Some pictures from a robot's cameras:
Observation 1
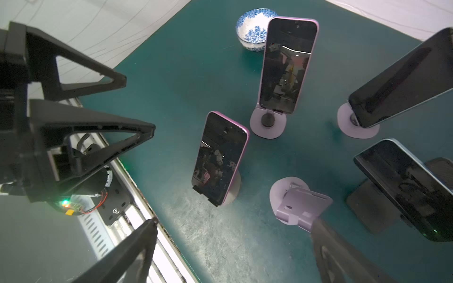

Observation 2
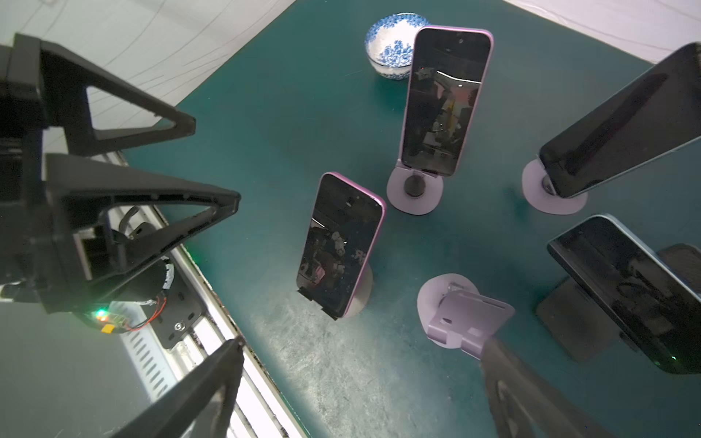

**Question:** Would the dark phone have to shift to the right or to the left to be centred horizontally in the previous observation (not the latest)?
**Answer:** left

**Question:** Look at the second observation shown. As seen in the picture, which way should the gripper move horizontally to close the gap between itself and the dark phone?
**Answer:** right

